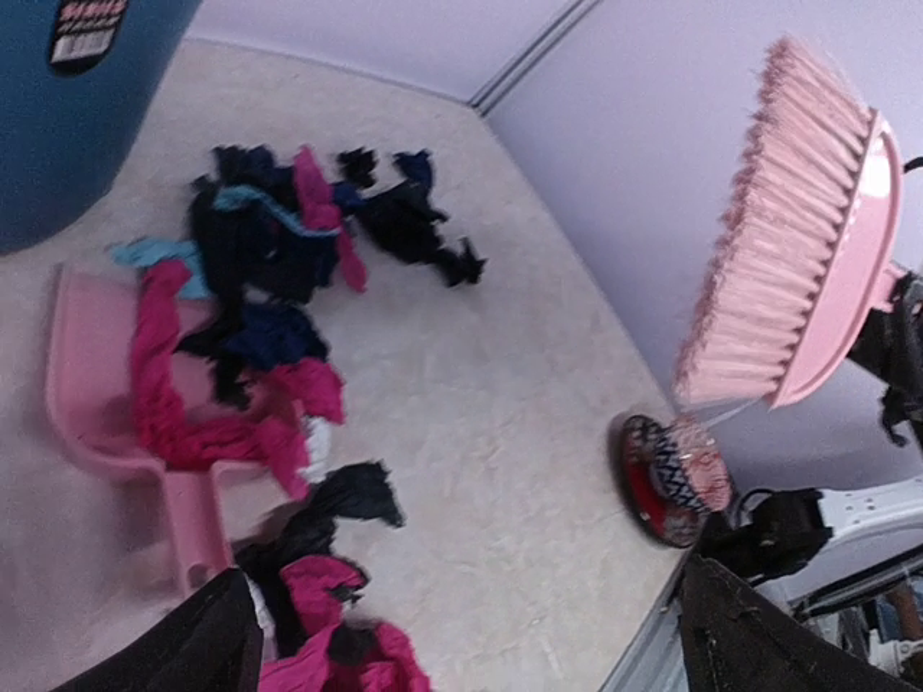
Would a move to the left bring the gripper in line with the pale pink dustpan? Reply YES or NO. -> YES
